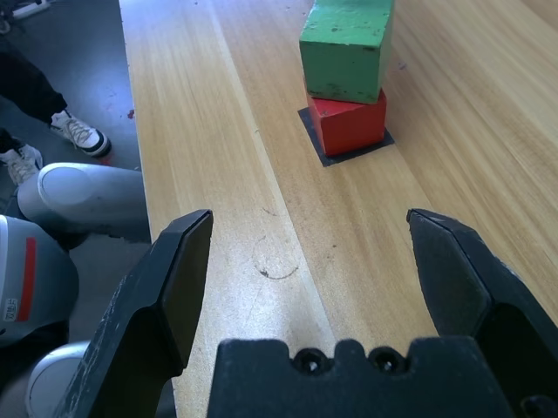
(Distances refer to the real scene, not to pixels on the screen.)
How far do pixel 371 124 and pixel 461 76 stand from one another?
3.46 inches

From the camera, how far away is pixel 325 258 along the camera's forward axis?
201 mm

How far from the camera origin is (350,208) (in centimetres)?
21.2

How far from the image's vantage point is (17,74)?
1210 mm

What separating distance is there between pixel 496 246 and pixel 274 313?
0.127 metres

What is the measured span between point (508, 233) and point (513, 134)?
69 millimetres

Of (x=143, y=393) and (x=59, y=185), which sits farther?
(x=59, y=185)

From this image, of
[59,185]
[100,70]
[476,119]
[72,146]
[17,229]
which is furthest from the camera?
[100,70]

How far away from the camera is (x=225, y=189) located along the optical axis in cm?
23.6

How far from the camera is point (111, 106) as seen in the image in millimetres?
1506

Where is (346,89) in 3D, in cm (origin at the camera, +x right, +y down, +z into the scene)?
(4.0, -6.6, 19.2)

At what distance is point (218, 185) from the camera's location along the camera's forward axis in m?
0.239

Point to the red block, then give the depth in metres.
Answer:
[348,121], 0.207 metres

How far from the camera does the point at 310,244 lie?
207 mm

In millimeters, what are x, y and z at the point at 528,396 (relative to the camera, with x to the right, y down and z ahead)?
(51, 38, 69)

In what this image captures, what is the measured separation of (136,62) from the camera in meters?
0.316

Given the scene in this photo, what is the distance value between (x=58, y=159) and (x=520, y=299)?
1662 mm

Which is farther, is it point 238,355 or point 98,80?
point 98,80

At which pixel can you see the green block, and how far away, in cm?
[344, 49], 16.8 cm
